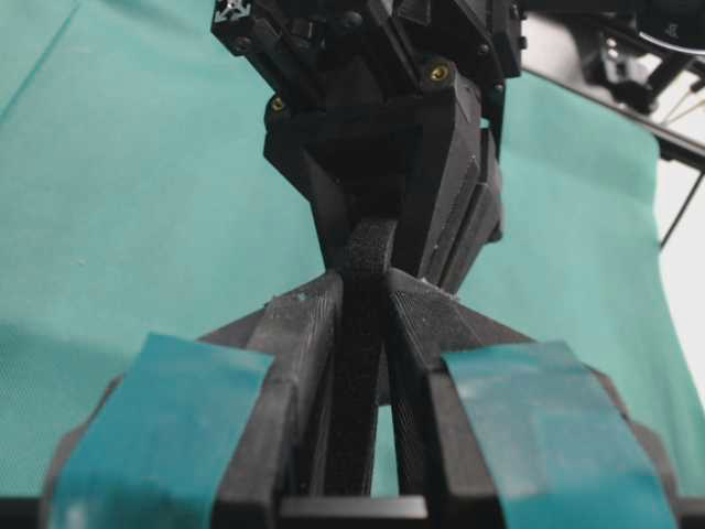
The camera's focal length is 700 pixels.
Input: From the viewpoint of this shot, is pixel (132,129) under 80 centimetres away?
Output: yes
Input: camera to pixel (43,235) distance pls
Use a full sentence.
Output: As far as I can tell, pixel (43,235) is 36 centimetres from the camera.
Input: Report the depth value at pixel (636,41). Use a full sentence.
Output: Pixel (636,41) appears at a camera distance of 79 centimetres.
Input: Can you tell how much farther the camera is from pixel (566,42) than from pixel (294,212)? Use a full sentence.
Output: Pixel (566,42) sits deeper in the scene than pixel (294,212), by 30 centimetres.
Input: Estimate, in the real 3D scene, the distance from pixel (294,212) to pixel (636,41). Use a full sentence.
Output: The actual distance between pixel (294,212) and pixel (636,41) is close to 55 centimetres.
